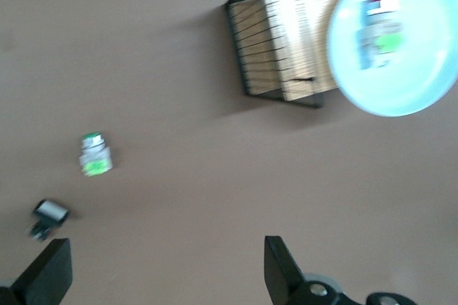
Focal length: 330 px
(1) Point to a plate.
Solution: (416, 84)
